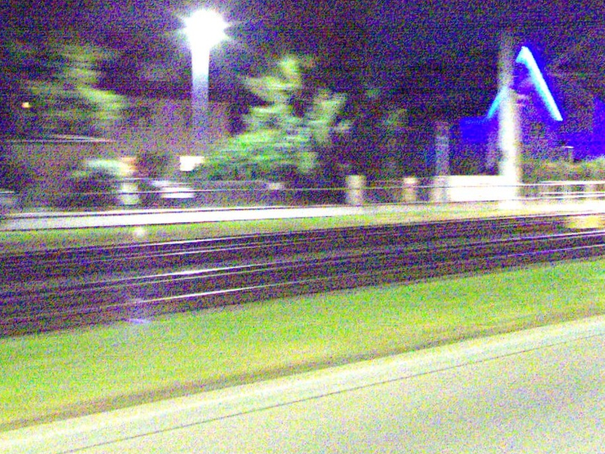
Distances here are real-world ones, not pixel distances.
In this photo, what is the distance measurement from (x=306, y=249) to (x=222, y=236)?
2.28 m

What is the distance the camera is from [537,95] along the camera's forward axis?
6524cm

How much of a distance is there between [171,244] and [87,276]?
336cm

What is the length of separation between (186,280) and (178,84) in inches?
1285

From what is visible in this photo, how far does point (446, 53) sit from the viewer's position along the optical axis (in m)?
67.8

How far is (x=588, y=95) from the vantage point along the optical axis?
69.2 meters

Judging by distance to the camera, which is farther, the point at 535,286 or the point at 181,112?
the point at 181,112

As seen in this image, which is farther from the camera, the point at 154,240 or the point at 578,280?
the point at 154,240

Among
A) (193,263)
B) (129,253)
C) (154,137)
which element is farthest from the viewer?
(154,137)

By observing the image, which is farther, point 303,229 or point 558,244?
point 303,229

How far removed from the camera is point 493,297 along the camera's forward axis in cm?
741

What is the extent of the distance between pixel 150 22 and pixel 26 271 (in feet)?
122

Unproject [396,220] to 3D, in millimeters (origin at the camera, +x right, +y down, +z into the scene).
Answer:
(2261, -174, 18153)

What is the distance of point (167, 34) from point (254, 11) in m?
16.6

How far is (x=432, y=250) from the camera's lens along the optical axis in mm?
12908

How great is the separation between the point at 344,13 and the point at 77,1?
37.9 ft

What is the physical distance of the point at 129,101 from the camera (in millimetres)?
38398

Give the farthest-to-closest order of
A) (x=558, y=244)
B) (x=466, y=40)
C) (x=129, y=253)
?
1. (x=466, y=40)
2. (x=558, y=244)
3. (x=129, y=253)

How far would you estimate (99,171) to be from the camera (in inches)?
849

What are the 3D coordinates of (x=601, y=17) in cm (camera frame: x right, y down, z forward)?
(870, -605, 2200)

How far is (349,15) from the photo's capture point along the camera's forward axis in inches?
1123

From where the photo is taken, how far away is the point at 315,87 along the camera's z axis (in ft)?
89.0

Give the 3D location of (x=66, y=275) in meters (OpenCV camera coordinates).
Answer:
(-3.46, 0.71, 9.82)
